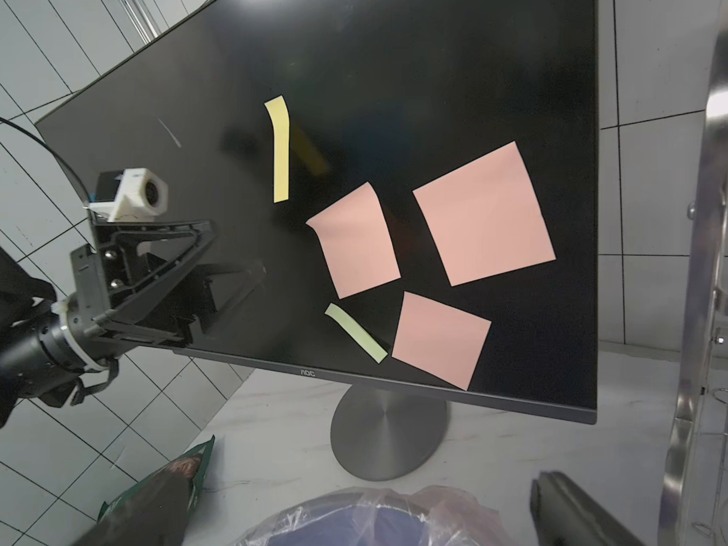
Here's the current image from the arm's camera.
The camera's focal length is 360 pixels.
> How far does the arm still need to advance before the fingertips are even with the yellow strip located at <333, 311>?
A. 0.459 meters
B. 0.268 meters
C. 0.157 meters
B.
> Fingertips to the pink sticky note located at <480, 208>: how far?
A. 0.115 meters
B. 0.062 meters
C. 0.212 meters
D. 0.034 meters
C.
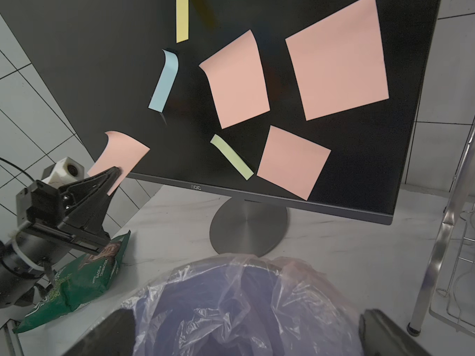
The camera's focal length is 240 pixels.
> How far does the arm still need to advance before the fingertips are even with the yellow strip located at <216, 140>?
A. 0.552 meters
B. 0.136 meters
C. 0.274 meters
C.
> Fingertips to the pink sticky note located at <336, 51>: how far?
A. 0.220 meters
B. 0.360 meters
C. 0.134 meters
A.
